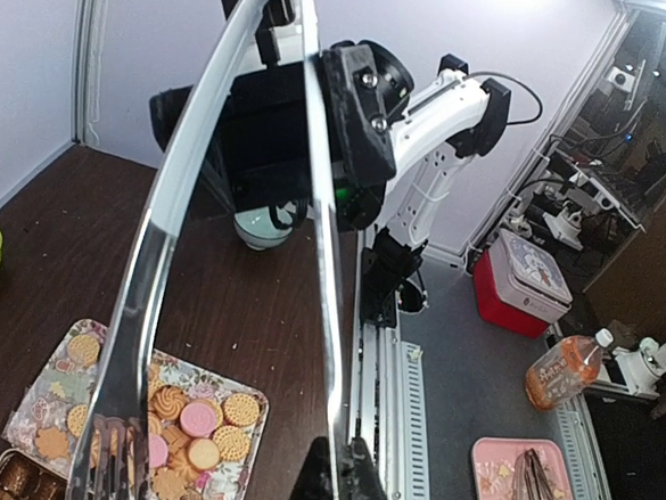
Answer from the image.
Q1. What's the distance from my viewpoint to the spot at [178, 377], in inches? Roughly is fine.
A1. 18 in

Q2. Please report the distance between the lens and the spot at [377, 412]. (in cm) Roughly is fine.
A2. 54 cm

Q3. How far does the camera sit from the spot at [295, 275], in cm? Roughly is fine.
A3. 69 cm

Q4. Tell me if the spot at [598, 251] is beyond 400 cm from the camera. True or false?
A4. false

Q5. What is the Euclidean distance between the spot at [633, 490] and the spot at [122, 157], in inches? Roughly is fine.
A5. 54 in

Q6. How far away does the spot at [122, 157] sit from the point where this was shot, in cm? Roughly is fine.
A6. 77 cm

